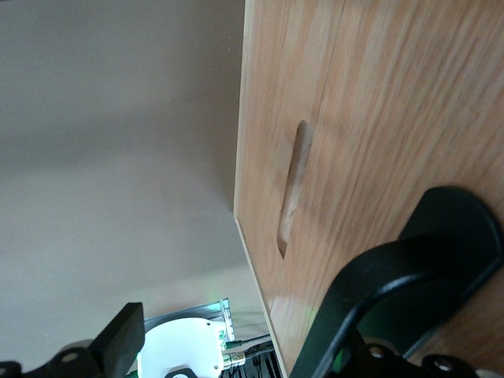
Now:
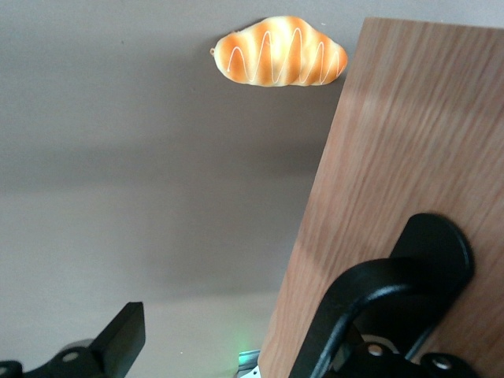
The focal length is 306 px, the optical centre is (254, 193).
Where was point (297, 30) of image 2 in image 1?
out of view
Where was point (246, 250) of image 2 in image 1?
[53, 231]
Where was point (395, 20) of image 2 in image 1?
out of view
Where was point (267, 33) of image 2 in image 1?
out of view
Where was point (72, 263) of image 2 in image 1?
out of view
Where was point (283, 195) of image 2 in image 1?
[58, 165]
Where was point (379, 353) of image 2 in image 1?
on the gripper
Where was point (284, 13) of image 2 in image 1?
out of view
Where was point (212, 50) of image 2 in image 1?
out of view
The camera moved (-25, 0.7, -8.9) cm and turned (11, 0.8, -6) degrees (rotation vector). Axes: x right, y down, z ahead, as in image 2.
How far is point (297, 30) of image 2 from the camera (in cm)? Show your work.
Same point in image 1: out of view, so can't triangulate
Depth ≈ 27.5 cm
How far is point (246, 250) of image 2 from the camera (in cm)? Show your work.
Same point in image 1: (53, 231)
Lens distortion: small
Corrected for the turn = (53, 231) rotated by (-11, -0.8, 6) degrees = (33, 270)
Shift in x = 33 - 246 = -213 px
Pixels from centre = 33 - 254 = -221 px
Depth = (focal length * move right - pixels from centre * move ahead) / shift = (306 * (-25) - (-221) * (-8.9)) / (-213) = (-7650 - 1966.9) / (-213) = -9616.9 / (-213) = 45.1 cm
